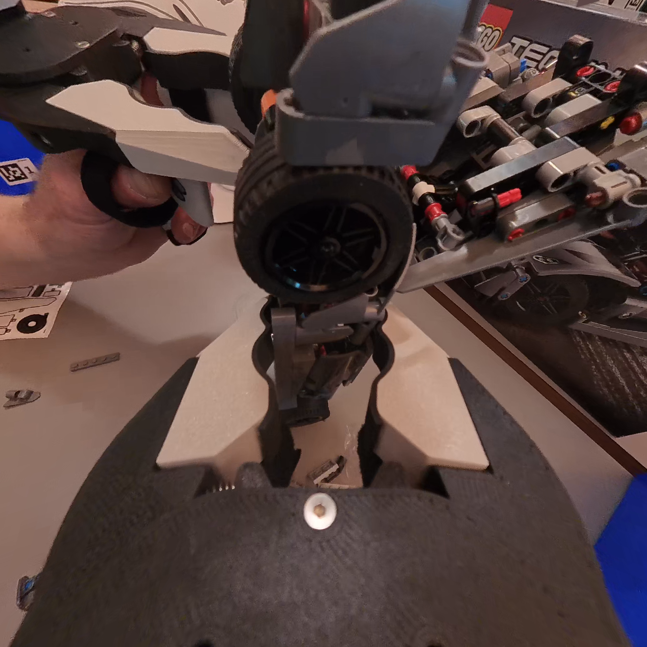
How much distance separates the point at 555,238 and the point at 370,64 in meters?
0.084

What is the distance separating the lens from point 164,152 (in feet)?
0.353

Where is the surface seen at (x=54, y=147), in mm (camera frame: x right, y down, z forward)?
(-114, -74, 115)

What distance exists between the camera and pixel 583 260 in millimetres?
252

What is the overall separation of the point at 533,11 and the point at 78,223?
1.245ft

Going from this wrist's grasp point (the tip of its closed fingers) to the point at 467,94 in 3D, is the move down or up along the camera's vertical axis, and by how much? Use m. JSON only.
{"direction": "up", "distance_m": 0.029}

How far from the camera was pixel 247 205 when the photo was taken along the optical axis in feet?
0.203

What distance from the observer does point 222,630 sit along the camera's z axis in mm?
37

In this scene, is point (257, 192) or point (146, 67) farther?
point (146, 67)

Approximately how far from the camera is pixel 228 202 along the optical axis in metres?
0.443

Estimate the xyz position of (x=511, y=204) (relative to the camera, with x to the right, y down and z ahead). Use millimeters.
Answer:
(62, -39, 89)

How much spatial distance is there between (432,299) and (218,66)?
331mm

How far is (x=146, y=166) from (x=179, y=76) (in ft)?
0.222

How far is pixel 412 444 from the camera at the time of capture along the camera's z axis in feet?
0.212

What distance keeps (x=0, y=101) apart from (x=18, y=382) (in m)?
0.253

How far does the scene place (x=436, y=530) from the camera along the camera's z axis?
1.85 inches

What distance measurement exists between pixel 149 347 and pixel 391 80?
0.319m

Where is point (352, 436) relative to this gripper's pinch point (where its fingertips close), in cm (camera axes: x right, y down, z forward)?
(2.8, 12.3, 10.8)

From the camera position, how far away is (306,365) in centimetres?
12.1

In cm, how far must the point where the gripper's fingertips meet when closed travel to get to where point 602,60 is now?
27.3

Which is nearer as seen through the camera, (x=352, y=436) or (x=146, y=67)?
(x=146, y=67)

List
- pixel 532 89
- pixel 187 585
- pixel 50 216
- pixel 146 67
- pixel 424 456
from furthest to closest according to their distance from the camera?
pixel 50 216, pixel 146 67, pixel 532 89, pixel 424 456, pixel 187 585

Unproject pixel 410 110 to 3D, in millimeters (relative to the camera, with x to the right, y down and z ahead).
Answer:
(17, -41, 52)

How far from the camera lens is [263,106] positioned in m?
0.078

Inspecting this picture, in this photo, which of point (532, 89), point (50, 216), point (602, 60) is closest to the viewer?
point (532, 89)

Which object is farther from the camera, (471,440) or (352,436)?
(352,436)

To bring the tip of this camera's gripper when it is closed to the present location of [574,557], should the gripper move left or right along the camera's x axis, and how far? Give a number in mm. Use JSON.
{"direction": "right", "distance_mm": 43}
